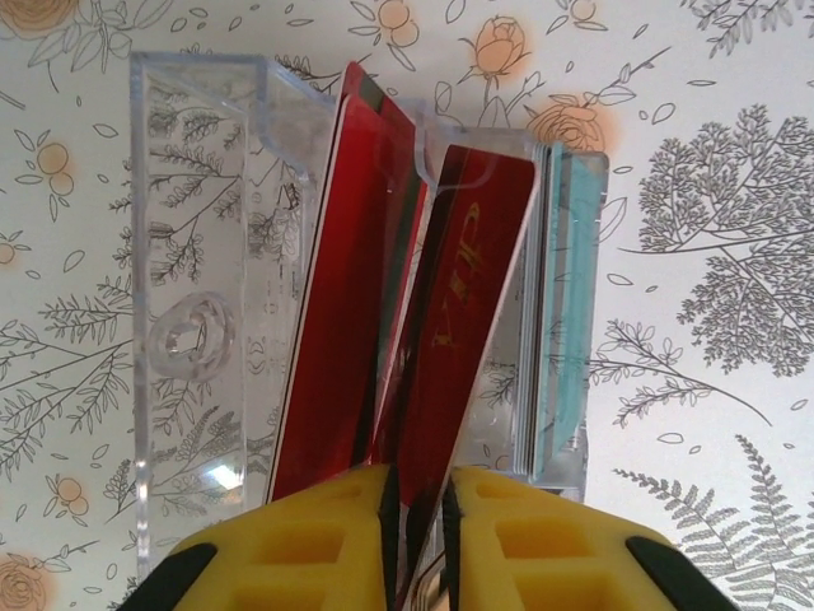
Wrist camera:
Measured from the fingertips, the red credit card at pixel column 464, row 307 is 0.04 metres away.
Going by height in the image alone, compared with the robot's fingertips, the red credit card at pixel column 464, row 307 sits higher.
